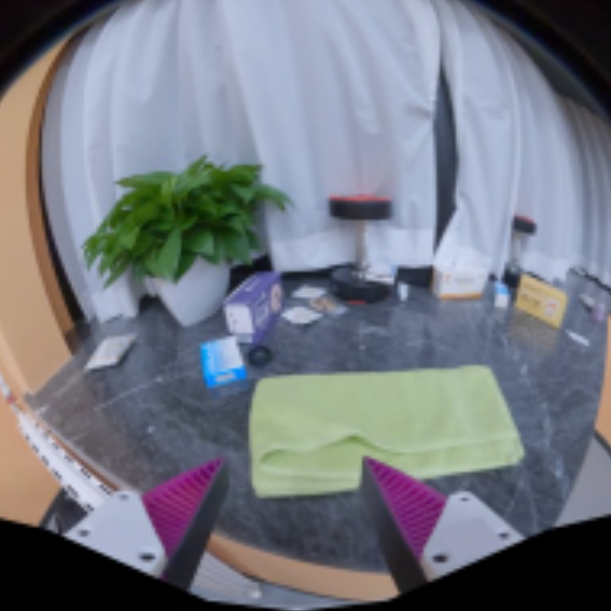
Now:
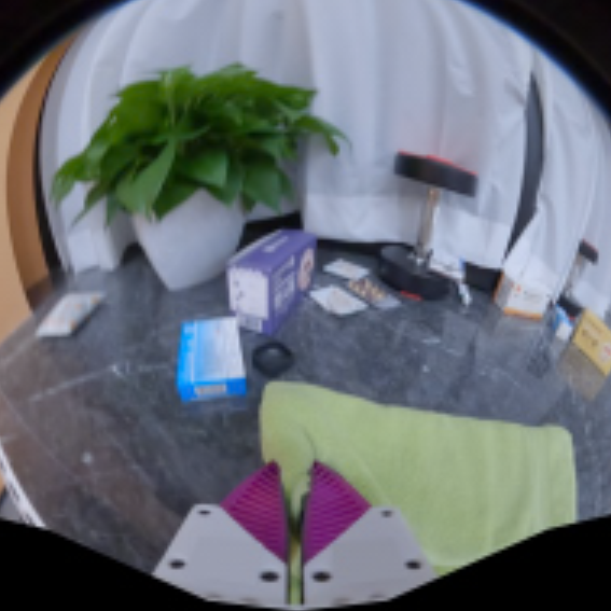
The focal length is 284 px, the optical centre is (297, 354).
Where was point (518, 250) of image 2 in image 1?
[445, 245]
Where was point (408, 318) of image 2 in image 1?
[353, 318]
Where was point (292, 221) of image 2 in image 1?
[263, 264]
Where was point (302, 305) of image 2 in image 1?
[277, 323]
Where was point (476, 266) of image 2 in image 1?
[410, 268]
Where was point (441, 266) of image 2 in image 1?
[374, 276]
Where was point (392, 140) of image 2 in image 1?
[325, 187]
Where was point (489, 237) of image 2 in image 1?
[416, 242]
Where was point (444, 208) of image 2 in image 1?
[375, 230]
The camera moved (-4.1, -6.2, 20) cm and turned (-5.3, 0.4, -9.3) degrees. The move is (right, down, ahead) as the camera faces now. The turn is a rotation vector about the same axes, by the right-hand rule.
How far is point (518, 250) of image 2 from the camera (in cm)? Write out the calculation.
Match in image 1: (445, 245)
Lens distortion: too large to triangulate
Depth ≈ 46.4 cm
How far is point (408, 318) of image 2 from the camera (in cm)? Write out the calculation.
Match in image 1: (353, 318)
Lens distortion: too large to triangulate
Depth ≈ 43.4 cm
